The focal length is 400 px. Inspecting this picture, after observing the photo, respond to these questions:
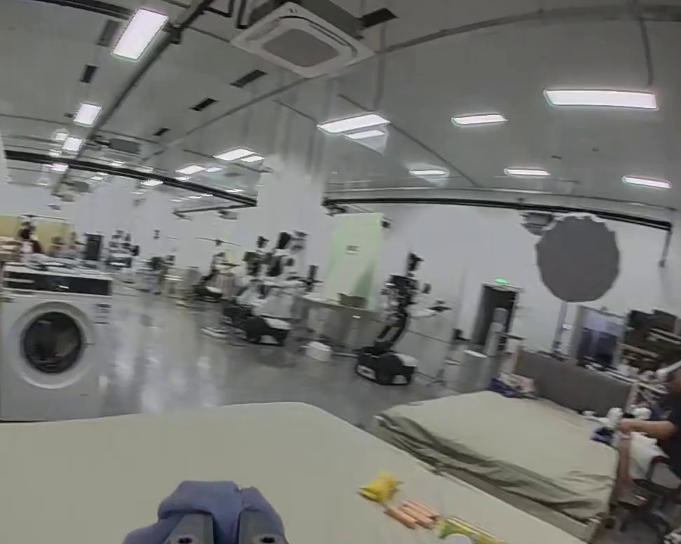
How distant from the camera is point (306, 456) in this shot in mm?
952

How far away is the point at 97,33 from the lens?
18.783ft

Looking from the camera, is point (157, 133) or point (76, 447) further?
point (157, 133)

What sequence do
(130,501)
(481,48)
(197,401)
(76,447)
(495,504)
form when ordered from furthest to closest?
(481,48), (197,401), (495,504), (76,447), (130,501)

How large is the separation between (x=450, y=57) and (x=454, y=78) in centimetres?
63.2

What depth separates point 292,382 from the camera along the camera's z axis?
12.414 feet

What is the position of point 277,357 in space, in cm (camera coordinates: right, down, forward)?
(-75.9, 104.2, 475.8)

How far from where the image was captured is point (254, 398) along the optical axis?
119.03 inches

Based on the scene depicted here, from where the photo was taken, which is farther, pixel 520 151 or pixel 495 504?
pixel 520 151

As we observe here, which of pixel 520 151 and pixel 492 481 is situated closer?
pixel 492 481

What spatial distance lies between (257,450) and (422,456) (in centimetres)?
110.9

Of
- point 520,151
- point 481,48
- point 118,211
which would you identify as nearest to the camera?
point 481,48

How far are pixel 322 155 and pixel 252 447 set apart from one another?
776.2 centimetres

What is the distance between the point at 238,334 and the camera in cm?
562.7

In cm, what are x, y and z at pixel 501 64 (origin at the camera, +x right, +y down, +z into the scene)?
(291.6, -352.8, 607.7)

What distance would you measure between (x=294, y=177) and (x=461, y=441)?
675.4 cm

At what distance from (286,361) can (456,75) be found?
5.921 metres

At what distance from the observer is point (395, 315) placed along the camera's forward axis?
4.766 m

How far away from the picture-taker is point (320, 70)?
4.074 metres

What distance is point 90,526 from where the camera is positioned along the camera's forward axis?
17.50 inches

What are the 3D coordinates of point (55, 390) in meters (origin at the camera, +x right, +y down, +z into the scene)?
(-1.474, 0.591, 1.628)

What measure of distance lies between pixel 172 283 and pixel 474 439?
24.024ft

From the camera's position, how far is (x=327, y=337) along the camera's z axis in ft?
21.728
